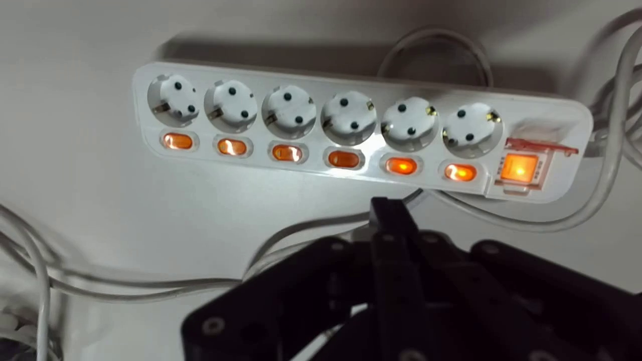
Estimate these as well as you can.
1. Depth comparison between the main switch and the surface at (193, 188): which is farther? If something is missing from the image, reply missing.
The surface at (193, 188)
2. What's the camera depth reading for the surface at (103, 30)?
About 28.7 cm
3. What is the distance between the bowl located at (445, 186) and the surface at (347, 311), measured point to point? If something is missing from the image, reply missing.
missing
